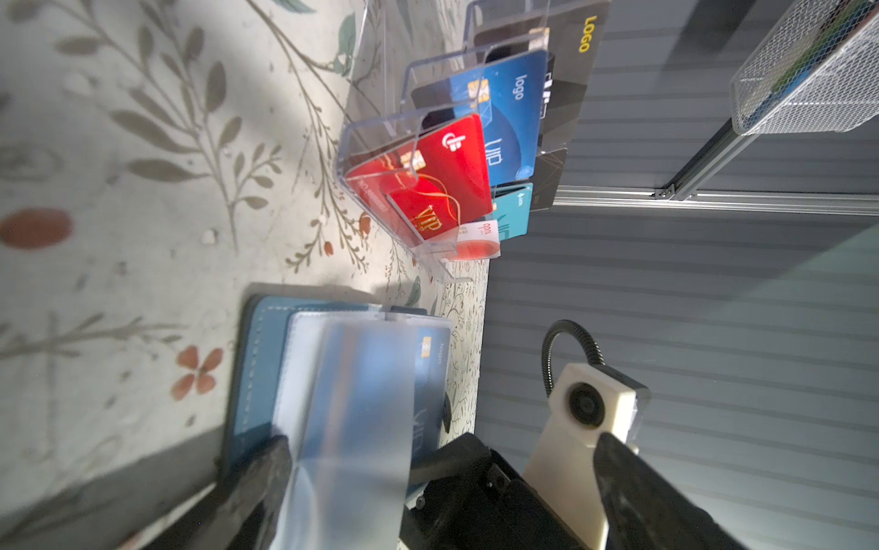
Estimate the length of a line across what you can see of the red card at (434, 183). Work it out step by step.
True size ≈ 5.6 cm
Edges: (374, 209), (486, 161)
Size in pixels = √((486 − 374)² + (209 − 161)²) = 122 px
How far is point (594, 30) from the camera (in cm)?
12.8
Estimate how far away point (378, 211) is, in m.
0.148
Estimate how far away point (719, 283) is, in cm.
72.1
